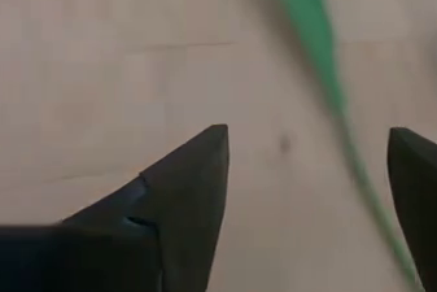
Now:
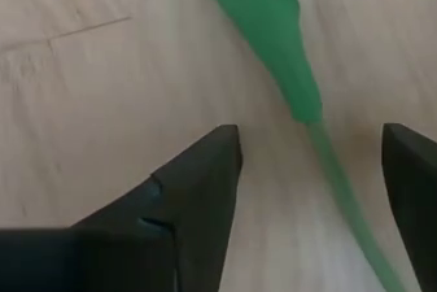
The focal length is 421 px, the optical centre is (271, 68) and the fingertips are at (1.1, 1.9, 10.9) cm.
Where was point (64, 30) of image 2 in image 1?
[194, 42]
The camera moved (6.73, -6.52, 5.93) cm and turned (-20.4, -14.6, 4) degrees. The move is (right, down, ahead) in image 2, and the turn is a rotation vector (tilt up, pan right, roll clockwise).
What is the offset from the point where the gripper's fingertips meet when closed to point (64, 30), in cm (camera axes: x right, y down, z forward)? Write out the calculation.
In image 1: (194, 42)
Lens distortion: small
Corrected for the turn = (194, 42) rotated by (20.4, 14.6, -4) degrees = (294, -116)
Parallax in x = 294 - 64 = 230 px
Pixels from centre = 294 - 271 = 23 px
Depth = (focal length × move right - pixels from centre × move ahead) / parallax = (421 × 6.73 - 23 × 5.93) / 230 = (2833.33 - 136.39) / 230 = 2696.94 / 230 = 11.7 cm
Right of the camera = (x - centre x) × depth / focal length = (64 - 271) × 11.7 / 421 = -5.8 cm
Down from the camera = (y - centre y) × depth / focal length = (30 - 68) × 11.7 / 421 = -1.1 cm
Offset = (right, down, depth) - fingertips = (-5.8, -1.1, 11.7) - (1.1, 1.9, 10.9) = (-6.9, -3.0, 0.8) cm
Between the fingers? no
